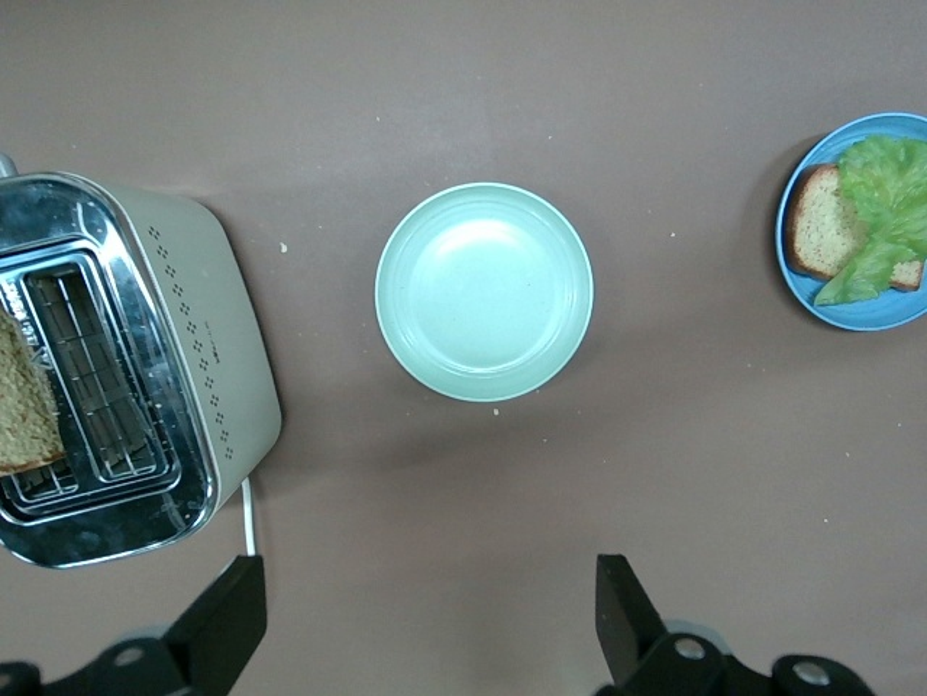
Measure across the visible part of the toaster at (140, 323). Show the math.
Real size ~ 24.3 cm
Edge pixels: (140, 190), (140, 551)
Apparent size = 551 - 190 = 361 px
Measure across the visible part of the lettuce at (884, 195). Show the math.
Real size ~ 14.6 cm
Edge pixels: (866, 300), (894, 138)
Apparent size = sqrt((894 - 866)**2 + (300 - 138)**2) = 164 px
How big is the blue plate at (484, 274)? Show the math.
Real size ~ 19.9 cm
Edge pixels: (375, 292), (593, 292)
Apparent size = 593 - 375 = 218 px
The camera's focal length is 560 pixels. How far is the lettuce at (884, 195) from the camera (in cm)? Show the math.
Distance from the camera = focal length * real size / apparent size = 560 * 14.6 / 164 = 49.9 cm
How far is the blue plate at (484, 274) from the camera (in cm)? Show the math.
Distance from the camera = focal length * real size / apparent size = 560 * 19.9 / 218 = 51.1 cm
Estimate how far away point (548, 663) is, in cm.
61.0
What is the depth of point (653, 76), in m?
0.505
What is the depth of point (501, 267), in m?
0.524
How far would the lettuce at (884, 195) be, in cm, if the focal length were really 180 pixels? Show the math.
Distance from the camera = focal length * real size / apparent size = 180 * 14.6 / 164 = 16.0 cm
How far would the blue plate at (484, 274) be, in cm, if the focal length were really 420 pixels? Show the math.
Distance from the camera = focal length * real size / apparent size = 420 * 19.9 / 218 = 38.3 cm
